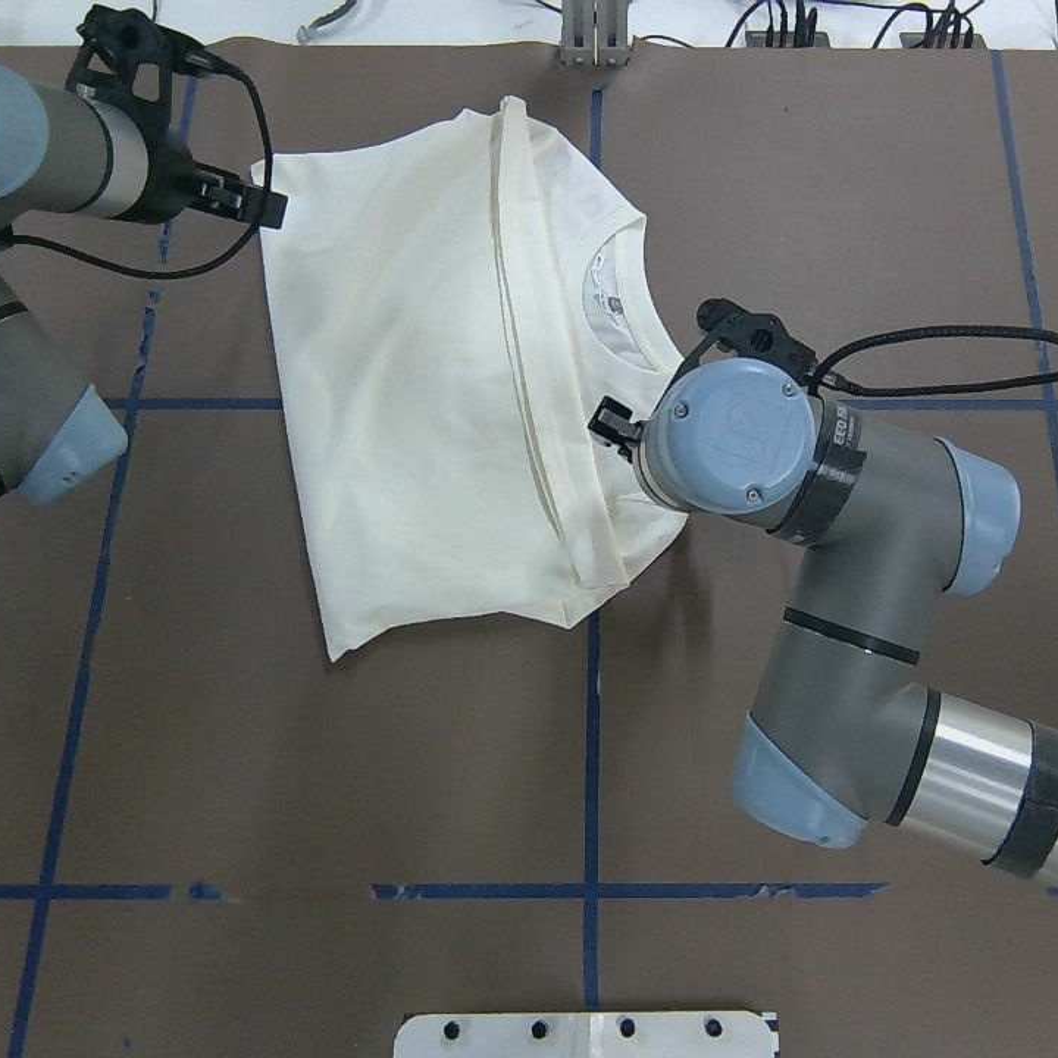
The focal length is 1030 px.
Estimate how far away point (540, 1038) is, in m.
0.707
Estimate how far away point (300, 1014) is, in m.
0.725
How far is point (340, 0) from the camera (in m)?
1.201
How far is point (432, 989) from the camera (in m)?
0.732
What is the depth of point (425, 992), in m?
0.732
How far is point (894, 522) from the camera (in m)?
0.525
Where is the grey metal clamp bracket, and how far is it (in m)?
(592, 33), 0.990 m
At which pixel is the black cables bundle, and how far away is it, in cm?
(948, 22), 112.7 cm
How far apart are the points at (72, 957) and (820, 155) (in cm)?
92.6
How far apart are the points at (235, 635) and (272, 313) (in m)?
0.295
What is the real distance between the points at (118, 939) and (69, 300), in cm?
55.6
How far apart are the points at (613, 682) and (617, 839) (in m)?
0.119
